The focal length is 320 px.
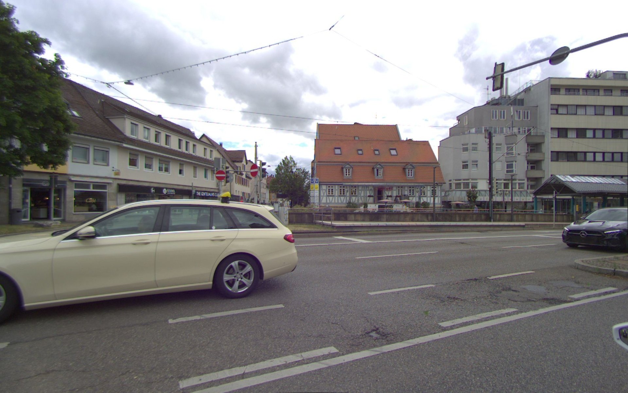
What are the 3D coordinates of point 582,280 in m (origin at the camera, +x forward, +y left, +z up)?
(6.14, -5.07, -1.50)

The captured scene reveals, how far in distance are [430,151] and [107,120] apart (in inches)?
1662

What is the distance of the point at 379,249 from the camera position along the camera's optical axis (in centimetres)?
1004

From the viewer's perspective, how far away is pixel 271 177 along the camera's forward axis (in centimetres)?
6018

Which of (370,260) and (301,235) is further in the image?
(370,260)

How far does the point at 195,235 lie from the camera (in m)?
4.70

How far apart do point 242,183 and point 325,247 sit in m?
62.6

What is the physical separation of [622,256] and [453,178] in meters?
51.4

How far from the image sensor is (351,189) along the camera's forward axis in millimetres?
45947

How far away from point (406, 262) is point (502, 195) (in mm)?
54209

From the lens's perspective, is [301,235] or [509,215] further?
[509,215]

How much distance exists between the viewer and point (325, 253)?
576 cm

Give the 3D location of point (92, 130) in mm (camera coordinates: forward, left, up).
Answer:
(26448, 18436, 5354)

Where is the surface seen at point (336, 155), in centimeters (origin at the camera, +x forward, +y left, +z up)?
(4843, -298, 632)

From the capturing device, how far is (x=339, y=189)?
54.7 meters

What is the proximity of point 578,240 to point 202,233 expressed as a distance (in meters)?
13.5

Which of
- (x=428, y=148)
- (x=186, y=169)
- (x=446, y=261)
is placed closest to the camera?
(x=446, y=261)

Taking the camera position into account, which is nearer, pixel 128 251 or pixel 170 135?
pixel 128 251

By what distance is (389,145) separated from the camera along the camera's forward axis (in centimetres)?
5025

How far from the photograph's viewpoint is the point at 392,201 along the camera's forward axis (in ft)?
144

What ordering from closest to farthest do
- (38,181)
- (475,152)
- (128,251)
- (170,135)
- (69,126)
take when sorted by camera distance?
(128,251)
(69,126)
(38,181)
(170,135)
(475,152)

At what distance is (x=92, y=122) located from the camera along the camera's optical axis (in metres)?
27.9

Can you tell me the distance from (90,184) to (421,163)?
4054 centimetres
